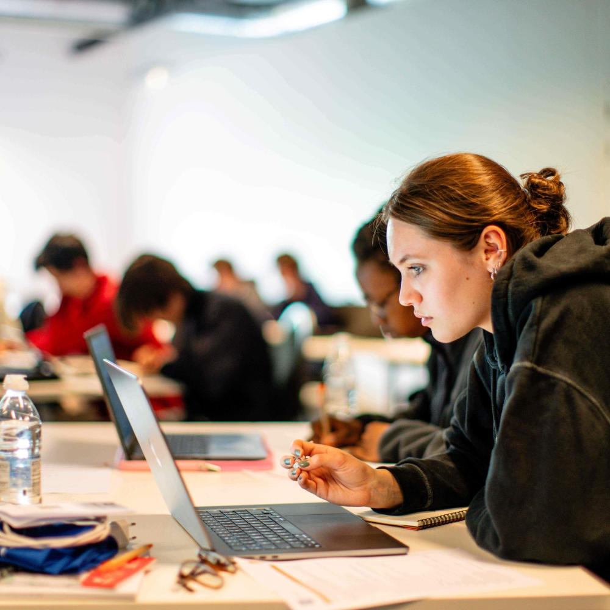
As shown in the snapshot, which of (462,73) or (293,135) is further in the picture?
(293,135)

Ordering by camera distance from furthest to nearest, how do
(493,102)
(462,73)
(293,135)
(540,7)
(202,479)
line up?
1. (293,135)
2. (462,73)
3. (493,102)
4. (540,7)
5. (202,479)

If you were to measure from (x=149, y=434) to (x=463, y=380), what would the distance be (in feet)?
2.53

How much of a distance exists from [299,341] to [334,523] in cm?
260

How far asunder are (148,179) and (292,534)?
815cm

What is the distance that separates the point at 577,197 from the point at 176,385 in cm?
189

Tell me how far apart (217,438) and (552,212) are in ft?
3.43

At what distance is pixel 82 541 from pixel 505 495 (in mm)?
524

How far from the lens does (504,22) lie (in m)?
3.24

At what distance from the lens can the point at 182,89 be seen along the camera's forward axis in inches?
330

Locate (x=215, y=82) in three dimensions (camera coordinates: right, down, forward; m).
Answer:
(-0.93, -2.32, 8.00)

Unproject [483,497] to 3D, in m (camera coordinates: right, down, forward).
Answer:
(0.27, 0.29, 1.15)

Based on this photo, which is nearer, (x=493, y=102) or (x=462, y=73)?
(x=493, y=102)

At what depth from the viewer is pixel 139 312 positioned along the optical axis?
10.0 feet

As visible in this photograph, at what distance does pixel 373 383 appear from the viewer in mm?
6473

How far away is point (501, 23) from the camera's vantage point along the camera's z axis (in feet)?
10.9

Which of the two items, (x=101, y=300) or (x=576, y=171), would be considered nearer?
(x=576, y=171)

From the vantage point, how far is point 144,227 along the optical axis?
8.98m

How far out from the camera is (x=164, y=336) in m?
5.97

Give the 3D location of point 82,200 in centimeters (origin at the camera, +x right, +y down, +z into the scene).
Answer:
(-255, -119, 877)

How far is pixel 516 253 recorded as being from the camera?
3.44 feet

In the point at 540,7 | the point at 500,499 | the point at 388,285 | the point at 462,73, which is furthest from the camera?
the point at 462,73

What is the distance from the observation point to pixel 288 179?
7.36 meters
